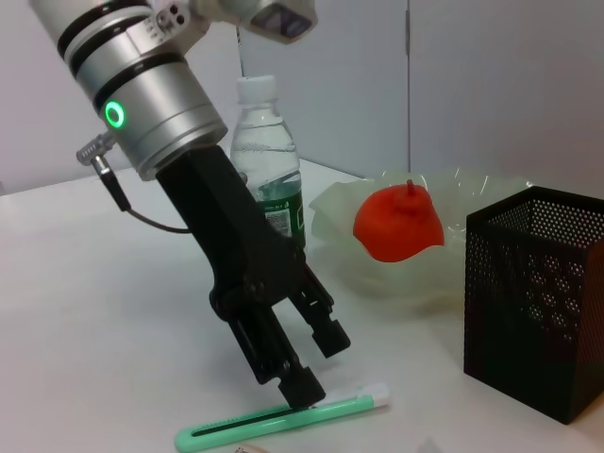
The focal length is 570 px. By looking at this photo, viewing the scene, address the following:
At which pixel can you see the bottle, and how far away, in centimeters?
[266,169], 46.7 centimeters

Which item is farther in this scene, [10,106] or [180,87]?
[10,106]

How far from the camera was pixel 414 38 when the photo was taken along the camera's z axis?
2.074 feet

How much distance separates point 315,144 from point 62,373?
0.536 metres

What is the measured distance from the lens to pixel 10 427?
0.360 metres

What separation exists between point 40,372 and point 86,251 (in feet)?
0.731

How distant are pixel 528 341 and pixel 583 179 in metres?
0.244

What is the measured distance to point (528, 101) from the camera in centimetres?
53.7

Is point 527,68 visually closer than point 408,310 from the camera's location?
No

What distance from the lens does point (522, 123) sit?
1.799 feet

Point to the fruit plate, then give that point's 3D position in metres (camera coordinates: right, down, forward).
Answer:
(491, 192), at (0.180, -0.035, 0.566)

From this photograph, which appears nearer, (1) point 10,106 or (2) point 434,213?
(2) point 434,213

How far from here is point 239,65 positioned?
980 mm

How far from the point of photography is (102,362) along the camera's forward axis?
419 mm

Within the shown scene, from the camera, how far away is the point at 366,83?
721 mm

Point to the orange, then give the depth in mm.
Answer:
[398, 223], 501 mm

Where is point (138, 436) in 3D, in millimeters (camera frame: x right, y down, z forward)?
(-102, 125, 345)

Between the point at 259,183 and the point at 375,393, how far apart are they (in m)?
0.199

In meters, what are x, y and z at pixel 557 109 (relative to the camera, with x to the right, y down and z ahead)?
(0.222, -0.105, 0.514)

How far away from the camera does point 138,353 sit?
0.428 m
